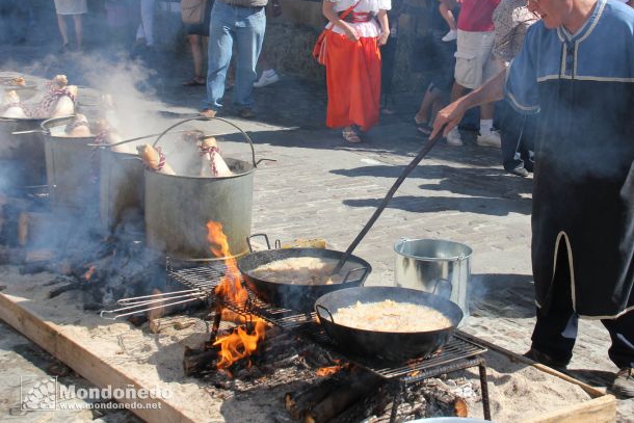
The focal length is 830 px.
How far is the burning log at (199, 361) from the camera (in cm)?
391.6
